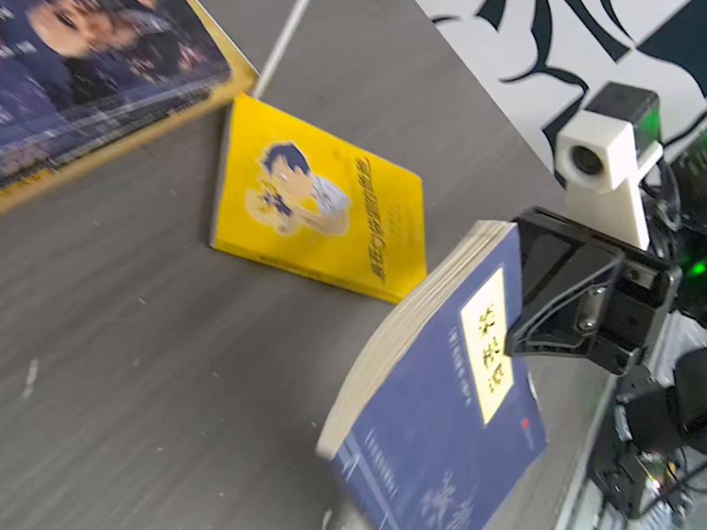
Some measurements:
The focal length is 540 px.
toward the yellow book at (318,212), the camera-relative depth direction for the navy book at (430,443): farther
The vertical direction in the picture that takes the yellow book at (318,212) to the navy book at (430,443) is down.
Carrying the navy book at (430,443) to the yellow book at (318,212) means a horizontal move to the left in the frame.
